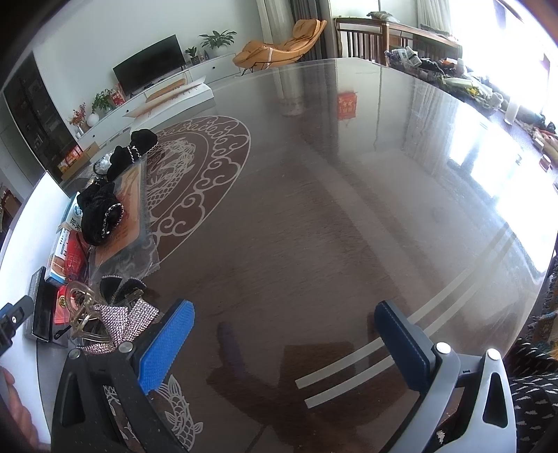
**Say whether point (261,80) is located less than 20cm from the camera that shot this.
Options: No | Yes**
No

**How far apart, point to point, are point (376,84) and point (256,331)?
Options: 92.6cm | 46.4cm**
46.4cm

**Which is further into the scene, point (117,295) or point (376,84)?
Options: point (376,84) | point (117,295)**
point (376,84)

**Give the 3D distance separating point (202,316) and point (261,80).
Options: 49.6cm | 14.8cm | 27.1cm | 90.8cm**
49.6cm

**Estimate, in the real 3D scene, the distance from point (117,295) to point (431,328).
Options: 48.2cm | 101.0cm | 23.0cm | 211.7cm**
23.0cm

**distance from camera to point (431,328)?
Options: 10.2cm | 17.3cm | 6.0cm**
10.2cm

